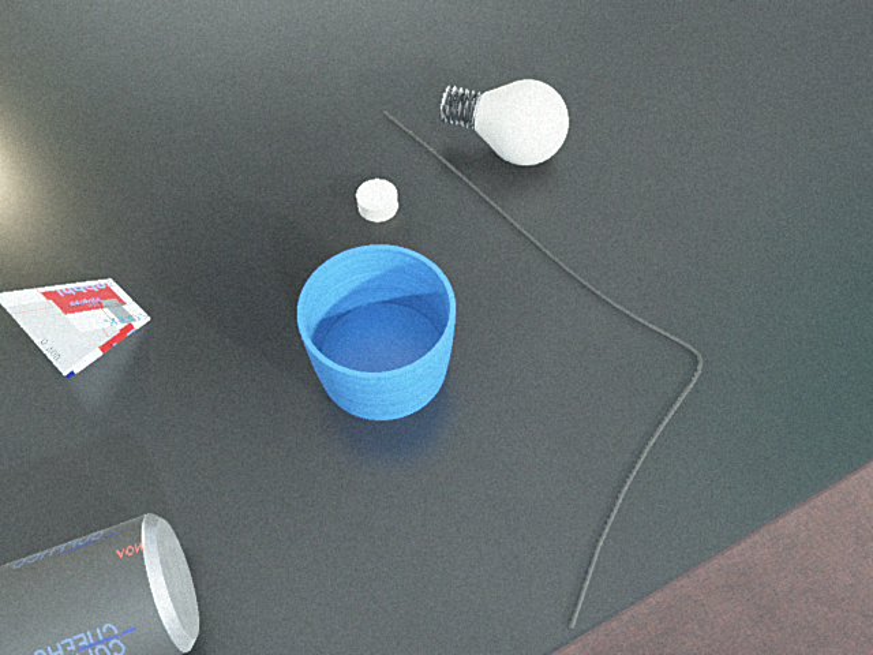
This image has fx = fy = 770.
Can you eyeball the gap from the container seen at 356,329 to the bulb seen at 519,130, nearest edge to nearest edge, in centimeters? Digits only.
12.6
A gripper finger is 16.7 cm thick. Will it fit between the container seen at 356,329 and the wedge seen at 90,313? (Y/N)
N
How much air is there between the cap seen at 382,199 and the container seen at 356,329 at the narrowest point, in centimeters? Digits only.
6.8
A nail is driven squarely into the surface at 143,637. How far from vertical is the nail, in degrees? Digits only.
54
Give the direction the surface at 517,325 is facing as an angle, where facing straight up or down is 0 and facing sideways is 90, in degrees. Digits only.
0
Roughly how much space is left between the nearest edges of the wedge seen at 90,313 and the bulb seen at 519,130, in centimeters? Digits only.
23.6
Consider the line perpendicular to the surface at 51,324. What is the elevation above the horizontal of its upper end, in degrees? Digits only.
53
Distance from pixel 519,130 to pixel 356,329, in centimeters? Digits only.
17.0
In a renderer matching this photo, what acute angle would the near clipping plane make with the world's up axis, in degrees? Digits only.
58
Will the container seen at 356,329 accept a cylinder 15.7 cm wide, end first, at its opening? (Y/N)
N
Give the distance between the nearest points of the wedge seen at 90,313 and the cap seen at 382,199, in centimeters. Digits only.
15.2
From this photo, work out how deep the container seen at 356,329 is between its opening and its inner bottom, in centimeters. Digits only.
5.1
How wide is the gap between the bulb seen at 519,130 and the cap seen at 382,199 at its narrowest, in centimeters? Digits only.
6.0
